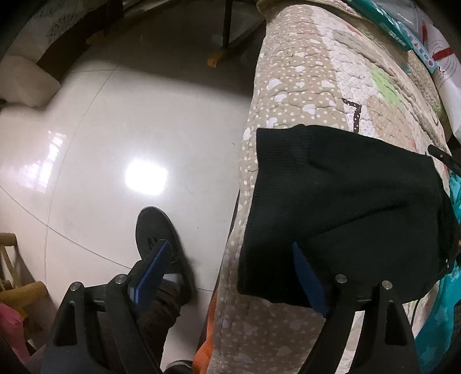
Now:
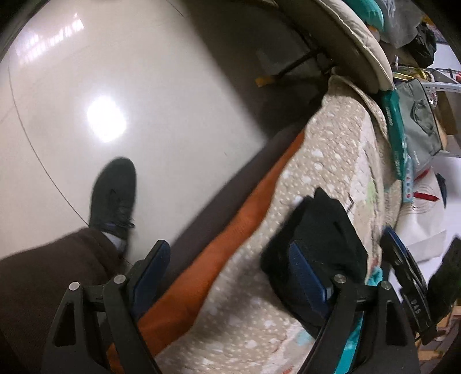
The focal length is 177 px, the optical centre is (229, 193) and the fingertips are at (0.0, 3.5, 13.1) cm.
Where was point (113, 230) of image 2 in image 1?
[166, 270]
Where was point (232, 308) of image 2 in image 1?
[242, 316]
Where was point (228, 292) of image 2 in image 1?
[233, 299]
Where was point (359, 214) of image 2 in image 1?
[379, 114]
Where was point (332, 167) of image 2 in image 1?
[299, 85]
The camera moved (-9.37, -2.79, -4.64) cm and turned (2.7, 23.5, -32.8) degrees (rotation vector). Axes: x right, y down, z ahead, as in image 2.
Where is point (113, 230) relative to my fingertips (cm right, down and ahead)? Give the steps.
Match in image 1: (166, 270)
Lens distortion: large, but it has little effect on this depth
Corrected for the turn = (166, 270) rotated by (-2.7, -23.5, 32.8) degrees = (11, 219)
Disparity in x = 11 − 113 = -102 px
Pixels from centre = 11 − 229 = -218 px
Depth = (focal length × move right − pixels from centre × move ahead) ÷ disparity = (177 × (-9.37) − (-218) × (-4.64)) ÷ (-102) = (-1658.49 − 1011.52) ÷ (-102) = -2670.01 ÷ (-102) = 26.2 cm
Right of the camera ≈ -20.9 cm
Down from the camera ≈ 6.6 cm
From the fingertips = (right, down, depth) − fingertips = (-20.9, 6.6, 26.2) − (0.0, 3.5, 13.1) = (-20.9, 3.1, 13.1) cm
Between the fingers? no
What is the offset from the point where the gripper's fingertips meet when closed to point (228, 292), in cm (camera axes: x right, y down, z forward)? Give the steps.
Match in image 1: (233, 299)
Lens distortion: large, but it has little effect on this depth
Corrected for the turn = (233, 299) rotated by (-2.7, -23.5, 32.8) degrees = (84, 288)
Disparity in x = 84 − 228 = -144 px
Pixels from centre = 84 − 229 = -145 px
Depth = (focal length × move right − pixels from centre × move ahead) ÷ disparity = (177 × (-9.37) − (-145) × (-4.64)) ÷ (-144) = (-1658.49 − 672.8) ÷ (-144) = -2331.29 ÷ (-144) = 16.2 cm
Right of the camera ≈ -0.1 cm
Down from the camera ≈ 10.2 cm
From the fingertips = (right, down, depth) − fingertips = (-0.1, 10.2, 16.2) − (0.0, 3.5, 13.1) = (-0.1, 6.7, 3.1) cm
Between the fingers? no
